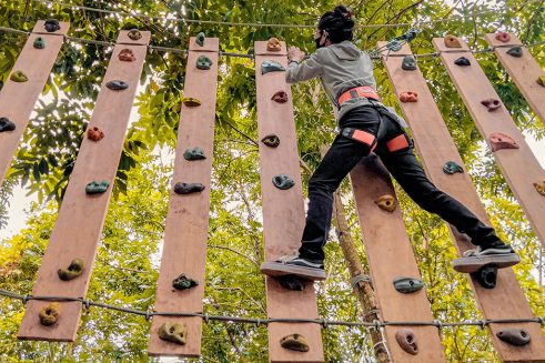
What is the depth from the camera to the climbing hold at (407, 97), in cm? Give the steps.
Edge pixels: (398, 97), (418, 96)
Real size parallel to the image plane ≈ 8.9 cm
Size in pixels = √((418 - 398)² + (97 - 96)²) = 20 px
Focal length ≈ 510 px
Depth = focal length × real size / size in pixels = 510 × 8.9 / 20 = 226.9 cm
